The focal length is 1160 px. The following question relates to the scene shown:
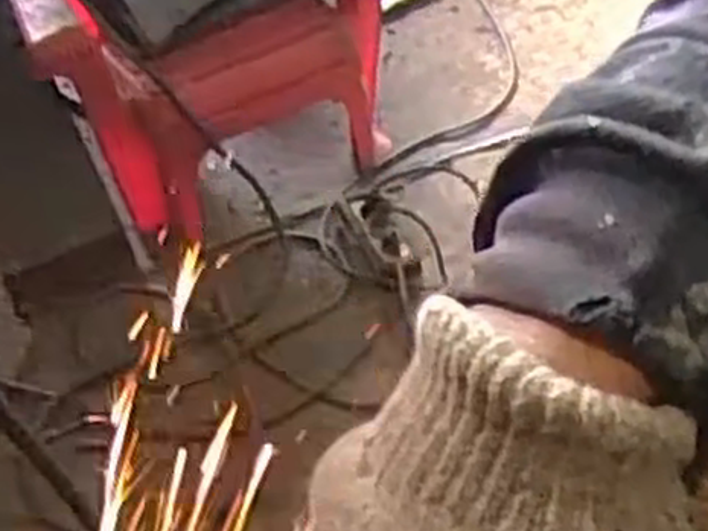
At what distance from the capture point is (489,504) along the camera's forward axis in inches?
8.24

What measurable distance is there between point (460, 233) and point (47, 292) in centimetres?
51.5

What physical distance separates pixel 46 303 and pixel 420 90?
0.598 metres

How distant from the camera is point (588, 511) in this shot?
0.673 feet

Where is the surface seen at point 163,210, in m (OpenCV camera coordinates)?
(-0.237, -0.068, 1.471)

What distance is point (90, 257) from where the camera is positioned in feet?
4.838

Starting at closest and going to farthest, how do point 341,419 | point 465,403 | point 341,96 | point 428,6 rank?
1. point 465,403
2. point 341,419
3. point 341,96
4. point 428,6

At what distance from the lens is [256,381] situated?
1367 mm

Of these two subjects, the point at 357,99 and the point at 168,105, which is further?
the point at 357,99

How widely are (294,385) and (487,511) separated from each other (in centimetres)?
117.1

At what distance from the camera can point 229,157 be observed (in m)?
1.468

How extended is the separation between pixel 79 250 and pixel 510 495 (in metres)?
1.305

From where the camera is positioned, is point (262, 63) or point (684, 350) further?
point (262, 63)

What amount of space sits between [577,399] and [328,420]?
3.797ft

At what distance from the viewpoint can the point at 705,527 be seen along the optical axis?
259mm

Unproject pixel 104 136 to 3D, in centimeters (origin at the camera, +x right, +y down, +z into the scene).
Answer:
(-29.4, -15.2, 139.5)

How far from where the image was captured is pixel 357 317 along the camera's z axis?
1420 mm

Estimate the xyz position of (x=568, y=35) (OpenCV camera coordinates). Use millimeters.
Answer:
(323, -345, 1739)

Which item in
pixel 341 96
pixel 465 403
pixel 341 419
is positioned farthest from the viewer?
pixel 341 96

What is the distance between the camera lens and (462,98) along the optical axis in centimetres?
164.8

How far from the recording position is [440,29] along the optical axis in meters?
1.739

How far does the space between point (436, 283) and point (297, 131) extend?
27.3 cm
